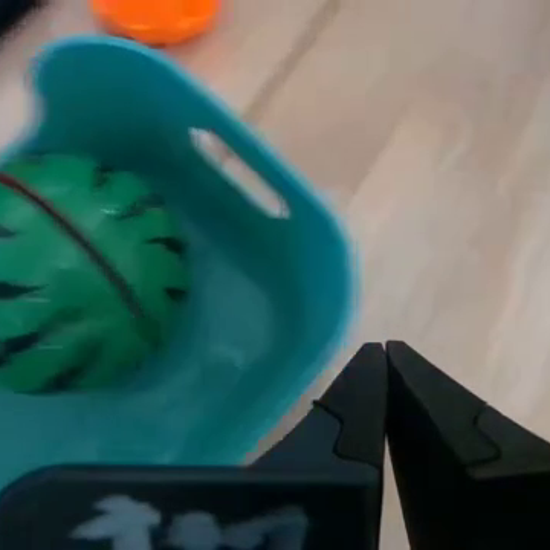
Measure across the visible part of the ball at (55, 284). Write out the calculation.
Actual size: about 5.9 cm
Edge pixels: (55, 155), (55, 391)
Size in the image = 391 - 155 = 236 px
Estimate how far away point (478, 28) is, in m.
0.21
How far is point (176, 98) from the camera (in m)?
0.13
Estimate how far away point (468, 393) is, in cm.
7.7
